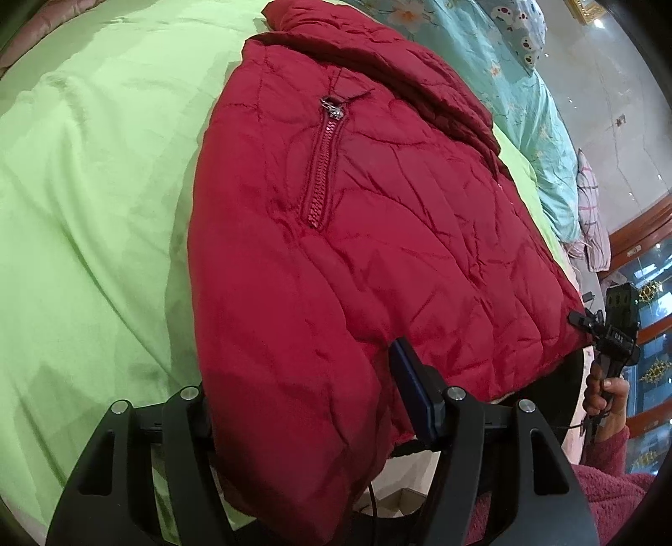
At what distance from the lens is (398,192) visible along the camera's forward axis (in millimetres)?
169

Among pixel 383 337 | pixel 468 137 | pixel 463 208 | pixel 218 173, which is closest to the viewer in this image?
pixel 218 173

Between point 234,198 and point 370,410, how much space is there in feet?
0.314

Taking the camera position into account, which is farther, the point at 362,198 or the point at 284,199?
the point at 362,198

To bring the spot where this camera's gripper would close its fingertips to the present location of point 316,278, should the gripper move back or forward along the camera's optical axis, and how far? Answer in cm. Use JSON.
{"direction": "back", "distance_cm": 2.8}

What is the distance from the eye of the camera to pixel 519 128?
24.75 inches

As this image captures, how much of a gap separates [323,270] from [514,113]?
3.215 feet

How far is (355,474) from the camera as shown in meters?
0.077

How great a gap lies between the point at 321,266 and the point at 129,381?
0.096m

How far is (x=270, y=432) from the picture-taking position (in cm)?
6.6

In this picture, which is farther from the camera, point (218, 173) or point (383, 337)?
point (383, 337)

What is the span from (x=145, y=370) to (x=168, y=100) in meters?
0.174

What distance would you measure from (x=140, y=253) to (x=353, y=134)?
0.159m

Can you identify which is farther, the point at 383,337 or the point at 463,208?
the point at 463,208

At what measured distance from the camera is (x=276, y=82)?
141 mm

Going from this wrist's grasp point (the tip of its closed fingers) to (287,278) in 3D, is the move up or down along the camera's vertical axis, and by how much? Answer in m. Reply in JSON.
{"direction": "up", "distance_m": 0.033}

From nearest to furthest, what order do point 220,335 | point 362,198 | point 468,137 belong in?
point 220,335 → point 362,198 → point 468,137

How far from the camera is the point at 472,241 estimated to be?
0.707 ft

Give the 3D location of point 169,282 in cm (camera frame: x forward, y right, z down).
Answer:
(10.0, -6.7, 0.3)

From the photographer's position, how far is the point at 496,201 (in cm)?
27.4

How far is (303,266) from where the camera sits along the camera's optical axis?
0.101 meters

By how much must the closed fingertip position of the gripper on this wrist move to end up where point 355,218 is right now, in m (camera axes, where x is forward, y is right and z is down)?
(0.005, 0.017, -0.065)

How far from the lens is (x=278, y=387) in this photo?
0.238 ft

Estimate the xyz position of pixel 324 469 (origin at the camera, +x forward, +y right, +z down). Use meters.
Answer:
(0.070, 0.000, 0.066)

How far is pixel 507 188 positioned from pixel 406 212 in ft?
1.083

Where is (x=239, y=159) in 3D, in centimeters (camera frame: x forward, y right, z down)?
(9.8, -3.5, -4.8)

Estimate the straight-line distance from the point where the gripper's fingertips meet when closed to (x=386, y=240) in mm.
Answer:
65
